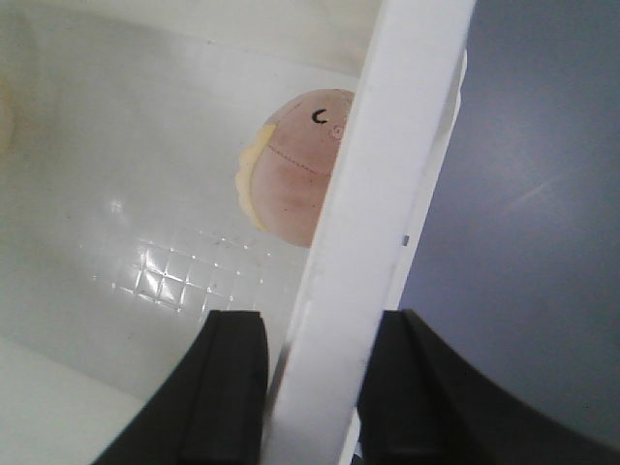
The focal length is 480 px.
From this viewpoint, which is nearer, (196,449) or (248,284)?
(196,449)

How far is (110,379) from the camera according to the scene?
35.4 cm

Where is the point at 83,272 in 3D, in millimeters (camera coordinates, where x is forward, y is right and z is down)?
(366, -171, 43)

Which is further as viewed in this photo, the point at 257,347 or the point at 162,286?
the point at 162,286

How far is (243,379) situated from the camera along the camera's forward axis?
0.086 m

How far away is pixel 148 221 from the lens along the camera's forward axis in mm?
356

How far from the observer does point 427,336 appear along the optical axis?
98 mm

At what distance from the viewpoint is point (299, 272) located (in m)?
0.332

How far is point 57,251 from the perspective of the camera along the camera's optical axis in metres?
0.371

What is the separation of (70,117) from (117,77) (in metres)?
0.050

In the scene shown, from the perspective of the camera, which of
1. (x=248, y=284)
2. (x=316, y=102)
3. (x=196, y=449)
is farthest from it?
(x=248, y=284)

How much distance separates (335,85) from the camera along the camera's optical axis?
1.040 feet

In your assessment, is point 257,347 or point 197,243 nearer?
point 257,347

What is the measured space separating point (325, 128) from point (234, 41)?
13.0cm

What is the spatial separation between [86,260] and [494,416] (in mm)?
353

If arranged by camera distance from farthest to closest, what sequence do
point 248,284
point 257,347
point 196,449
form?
point 248,284 → point 257,347 → point 196,449

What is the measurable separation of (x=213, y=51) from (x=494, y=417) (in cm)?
32.0

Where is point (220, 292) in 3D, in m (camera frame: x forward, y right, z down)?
(0.341, -0.063, 0.054)

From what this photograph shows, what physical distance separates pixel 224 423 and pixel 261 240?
0.853 feet

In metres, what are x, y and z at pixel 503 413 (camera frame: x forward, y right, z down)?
(0.074, 0.030, 0.030)

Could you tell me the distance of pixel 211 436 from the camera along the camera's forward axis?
7.3 cm

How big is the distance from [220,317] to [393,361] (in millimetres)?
38

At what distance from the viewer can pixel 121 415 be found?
0.326 m
